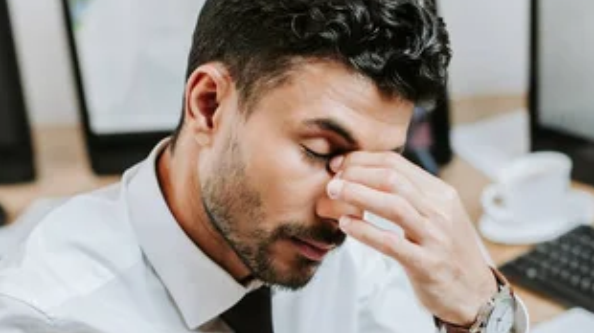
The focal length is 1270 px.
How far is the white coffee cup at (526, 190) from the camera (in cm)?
182.1
